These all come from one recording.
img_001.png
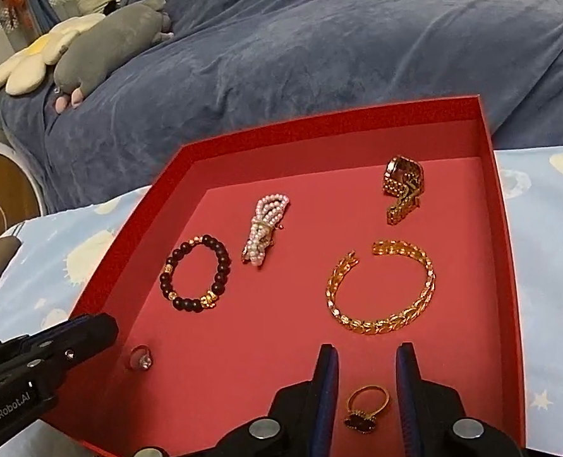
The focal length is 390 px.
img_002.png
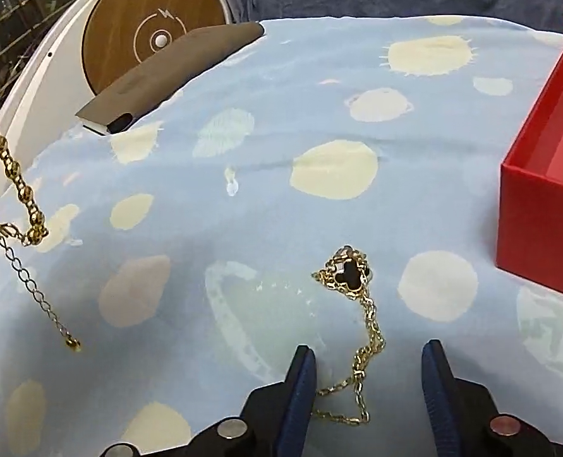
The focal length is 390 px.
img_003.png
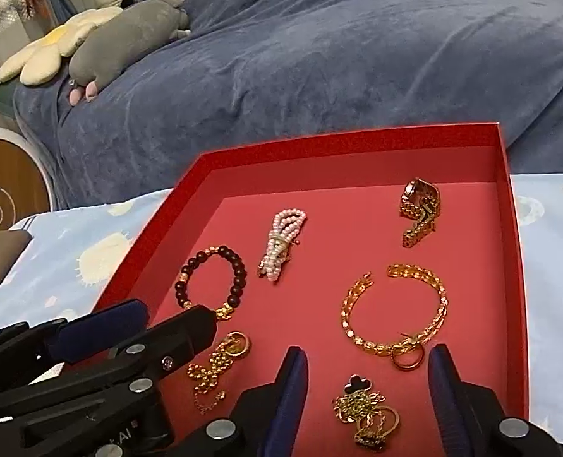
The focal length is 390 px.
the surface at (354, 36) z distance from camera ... 64.4cm
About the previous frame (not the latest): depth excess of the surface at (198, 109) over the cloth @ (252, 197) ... 10.5cm
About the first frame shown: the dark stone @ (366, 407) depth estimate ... 15.6cm
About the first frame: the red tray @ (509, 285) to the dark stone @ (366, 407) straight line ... 8.2cm
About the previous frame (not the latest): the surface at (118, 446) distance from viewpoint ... 7.1cm
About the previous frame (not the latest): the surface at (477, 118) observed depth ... 18.5cm
